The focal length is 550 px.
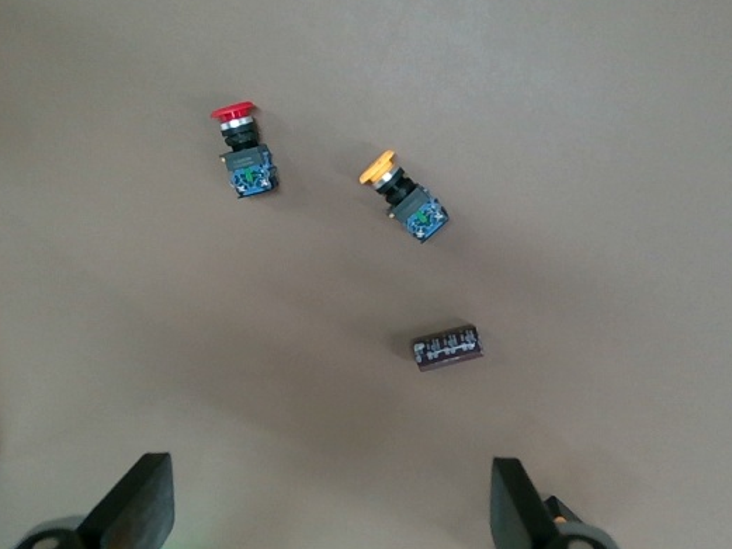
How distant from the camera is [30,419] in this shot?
60.5 cm

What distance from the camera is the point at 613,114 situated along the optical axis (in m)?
0.448

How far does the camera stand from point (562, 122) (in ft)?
1.490

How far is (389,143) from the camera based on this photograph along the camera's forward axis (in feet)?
1.559

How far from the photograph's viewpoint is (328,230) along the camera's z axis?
0.504 m

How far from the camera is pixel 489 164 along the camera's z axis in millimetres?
471

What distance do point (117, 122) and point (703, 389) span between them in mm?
600

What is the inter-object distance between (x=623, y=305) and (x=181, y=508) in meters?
0.518

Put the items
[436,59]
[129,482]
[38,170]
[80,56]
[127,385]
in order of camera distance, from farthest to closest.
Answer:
1. [127,385]
2. [38,170]
3. [80,56]
4. [436,59]
5. [129,482]

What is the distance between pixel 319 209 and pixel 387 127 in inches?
3.78

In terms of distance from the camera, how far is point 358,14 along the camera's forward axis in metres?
0.449

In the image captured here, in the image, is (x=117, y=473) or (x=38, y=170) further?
(x=117, y=473)

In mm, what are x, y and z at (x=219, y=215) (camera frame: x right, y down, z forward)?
(-137, -55, 512)

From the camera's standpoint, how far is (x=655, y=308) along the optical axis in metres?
0.489

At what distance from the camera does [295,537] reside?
1.992 feet

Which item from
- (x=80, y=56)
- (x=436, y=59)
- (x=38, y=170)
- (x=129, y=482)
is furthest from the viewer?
(x=38, y=170)

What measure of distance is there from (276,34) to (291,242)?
181 mm

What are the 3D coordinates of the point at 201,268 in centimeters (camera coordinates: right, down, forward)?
(-15.9, -0.5, 53.0)

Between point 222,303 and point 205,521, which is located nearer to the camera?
point 222,303

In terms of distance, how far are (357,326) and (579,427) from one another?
240 mm

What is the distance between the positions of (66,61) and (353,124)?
266mm

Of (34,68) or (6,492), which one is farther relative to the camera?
(6,492)

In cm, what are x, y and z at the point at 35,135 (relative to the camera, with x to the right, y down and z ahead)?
(-31.1, -13.1, 51.1)
